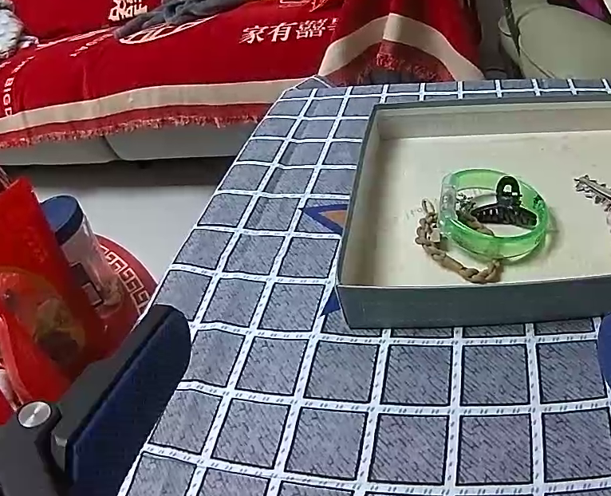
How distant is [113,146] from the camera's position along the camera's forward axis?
4.482 ft

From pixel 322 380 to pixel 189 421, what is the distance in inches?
2.99

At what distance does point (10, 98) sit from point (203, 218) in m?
1.384

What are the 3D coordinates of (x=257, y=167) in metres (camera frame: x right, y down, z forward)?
(-0.042, -0.068, 0.418)

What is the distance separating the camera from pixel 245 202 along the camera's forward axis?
384 mm

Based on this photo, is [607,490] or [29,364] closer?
[607,490]

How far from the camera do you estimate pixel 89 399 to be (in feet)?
0.263

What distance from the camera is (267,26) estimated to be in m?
1.072

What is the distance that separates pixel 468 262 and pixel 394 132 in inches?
6.53

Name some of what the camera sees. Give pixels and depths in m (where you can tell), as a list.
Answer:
- brown chain (452, 257)
- grey tray (564, 305): 0.235 m
- green bangle (496, 226)

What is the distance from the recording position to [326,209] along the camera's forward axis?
36.3cm

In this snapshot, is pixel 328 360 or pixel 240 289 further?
pixel 240 289

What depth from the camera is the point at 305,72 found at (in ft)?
3.337

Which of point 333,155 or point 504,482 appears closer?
point 504,482

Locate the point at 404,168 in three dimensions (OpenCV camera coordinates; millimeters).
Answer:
(78, -63, 382)

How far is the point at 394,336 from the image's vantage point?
0.267m

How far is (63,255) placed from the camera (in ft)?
1.720

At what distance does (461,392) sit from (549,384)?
0.148 ft
